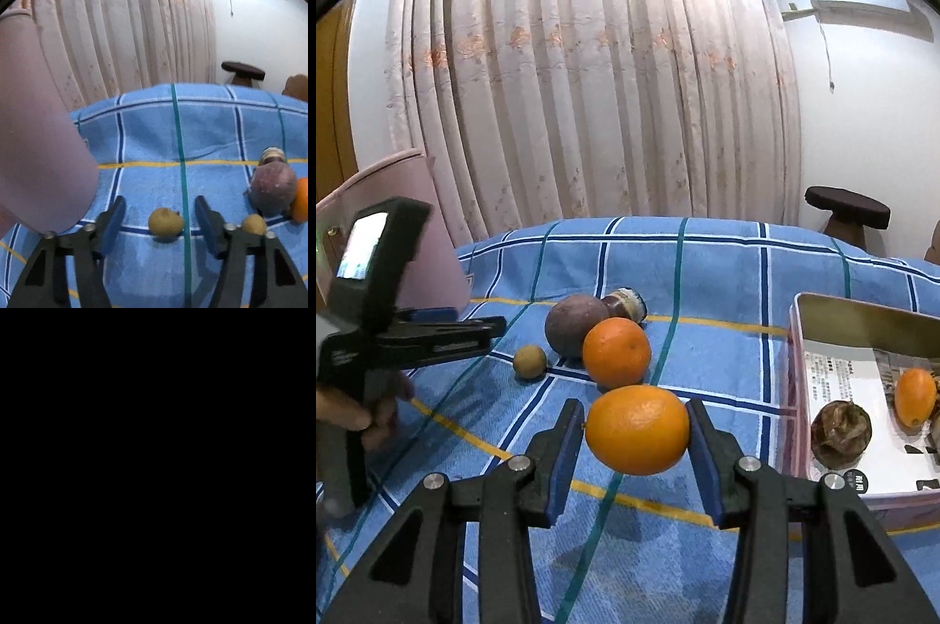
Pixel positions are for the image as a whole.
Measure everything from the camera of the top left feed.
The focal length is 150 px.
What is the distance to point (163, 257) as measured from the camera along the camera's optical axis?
9.6cm

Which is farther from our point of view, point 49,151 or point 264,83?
point 264,83

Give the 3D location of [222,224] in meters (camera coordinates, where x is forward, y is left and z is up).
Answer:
(0.076, -0.043, -0.044)

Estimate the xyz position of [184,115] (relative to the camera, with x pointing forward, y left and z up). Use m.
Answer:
(0.166, -0.036, 0.046)

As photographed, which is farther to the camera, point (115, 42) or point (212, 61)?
point (212, 61)

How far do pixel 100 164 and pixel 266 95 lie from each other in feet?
0.865

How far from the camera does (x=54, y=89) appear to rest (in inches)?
3.98

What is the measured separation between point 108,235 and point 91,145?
15.6cm

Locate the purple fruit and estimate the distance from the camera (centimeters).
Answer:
[273, 189], 8.7 centimeters

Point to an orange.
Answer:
(306, 199)

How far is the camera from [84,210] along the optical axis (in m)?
0.136

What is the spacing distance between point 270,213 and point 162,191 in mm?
114

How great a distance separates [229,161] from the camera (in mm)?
154

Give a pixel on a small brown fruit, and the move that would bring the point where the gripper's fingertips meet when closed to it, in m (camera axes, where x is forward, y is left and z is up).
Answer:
(165,222), offset (-0.028, -0.004, -0.010)

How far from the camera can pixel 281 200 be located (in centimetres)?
8.1

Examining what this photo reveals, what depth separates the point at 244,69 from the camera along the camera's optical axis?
1255mm

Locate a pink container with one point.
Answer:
[21,147]

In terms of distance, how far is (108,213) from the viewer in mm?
94

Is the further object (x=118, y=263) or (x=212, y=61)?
(x=212, y=61)

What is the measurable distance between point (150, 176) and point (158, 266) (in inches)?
3.74

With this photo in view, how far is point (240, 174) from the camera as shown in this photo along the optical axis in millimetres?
141
